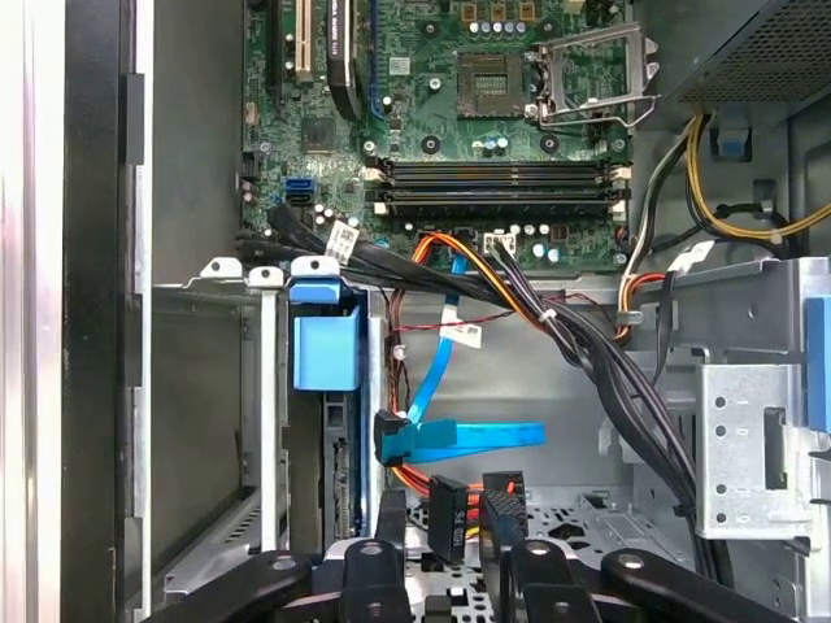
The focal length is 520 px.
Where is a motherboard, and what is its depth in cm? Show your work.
Position in the image: (403, 120)
Edges: (242, 123), (629, 138)
Apparent size = sqrt((629 - 242)^2 + (138 - 123)^2) = 387 px
Actual size ≈ 24.6 cm
Distance from the camera = focal length * actual size / apparent size = 520 * 24.6 / 387 = 33.1 cm
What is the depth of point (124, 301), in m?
0.173
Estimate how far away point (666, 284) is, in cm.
25.6
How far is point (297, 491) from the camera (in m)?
0.189
